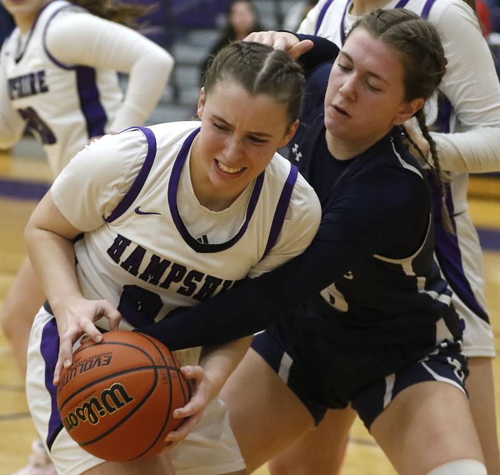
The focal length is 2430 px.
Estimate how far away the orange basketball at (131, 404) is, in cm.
411.1
